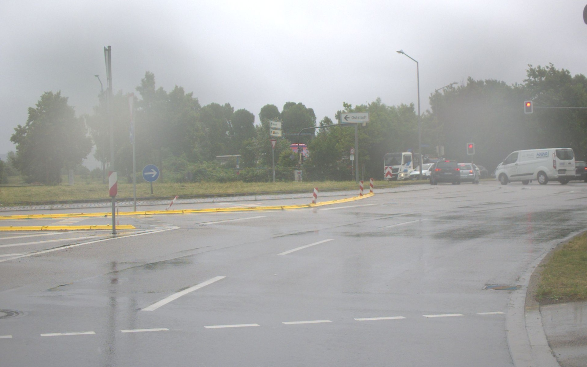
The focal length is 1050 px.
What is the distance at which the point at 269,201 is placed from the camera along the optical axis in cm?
3243

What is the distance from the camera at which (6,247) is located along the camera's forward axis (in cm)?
1799

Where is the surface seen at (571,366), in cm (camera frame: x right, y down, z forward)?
(208, 138, 776)

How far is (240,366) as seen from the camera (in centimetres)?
767

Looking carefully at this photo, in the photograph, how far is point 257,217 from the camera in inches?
1002

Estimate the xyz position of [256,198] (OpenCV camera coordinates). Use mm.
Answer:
(-1153, 614, 33908)

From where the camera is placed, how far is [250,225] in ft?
76.6

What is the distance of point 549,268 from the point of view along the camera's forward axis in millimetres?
13299

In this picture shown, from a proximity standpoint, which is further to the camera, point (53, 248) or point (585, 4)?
point (53, 248)

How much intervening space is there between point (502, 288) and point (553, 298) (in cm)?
139

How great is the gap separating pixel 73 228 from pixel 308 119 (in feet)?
82.2

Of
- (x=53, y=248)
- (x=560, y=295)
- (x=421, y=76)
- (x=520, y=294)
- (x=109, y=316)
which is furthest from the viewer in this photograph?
(x=421, y=76)

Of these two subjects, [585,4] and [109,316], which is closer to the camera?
[585,4]

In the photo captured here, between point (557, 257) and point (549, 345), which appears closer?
point (549, 345)

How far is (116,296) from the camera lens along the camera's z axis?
20938 mm

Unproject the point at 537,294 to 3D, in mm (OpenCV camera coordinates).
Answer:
(2685, 1250, 11463)

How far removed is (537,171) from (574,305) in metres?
49.2

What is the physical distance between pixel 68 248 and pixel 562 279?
877 centimetres

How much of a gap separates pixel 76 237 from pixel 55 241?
0.41m

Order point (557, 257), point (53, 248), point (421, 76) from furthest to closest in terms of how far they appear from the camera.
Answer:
point (421, 76)
point (53, 248)
point (557, 257)

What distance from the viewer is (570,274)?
1254 centimetres

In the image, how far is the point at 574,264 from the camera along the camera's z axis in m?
13.5

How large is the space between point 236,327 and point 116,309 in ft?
38.9
